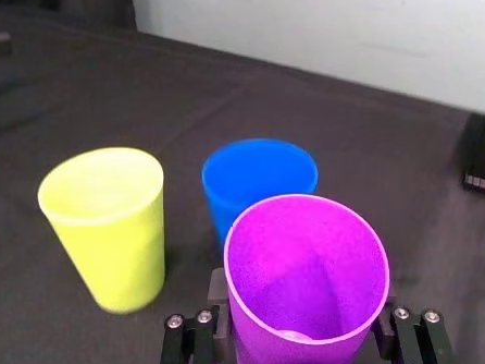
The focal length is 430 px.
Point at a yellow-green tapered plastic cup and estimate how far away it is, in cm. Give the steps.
Location: (101, 198)
Edges: (81, 154), (160, 288)
Apparent span = √((160 − 81)² + (288 − 154)²) = 156 px
True span ≈ 9.4 cm
Distance from the camera = focal length × true span / apparent span = 430 × 9.4 / 156 = 25.9 cm
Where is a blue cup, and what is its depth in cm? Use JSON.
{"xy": [249, 171], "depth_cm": 27.5}
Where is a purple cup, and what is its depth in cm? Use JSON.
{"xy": [305, 262], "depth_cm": 18.2}
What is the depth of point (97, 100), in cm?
48.3
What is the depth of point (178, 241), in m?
0.31
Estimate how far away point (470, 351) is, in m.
0.24
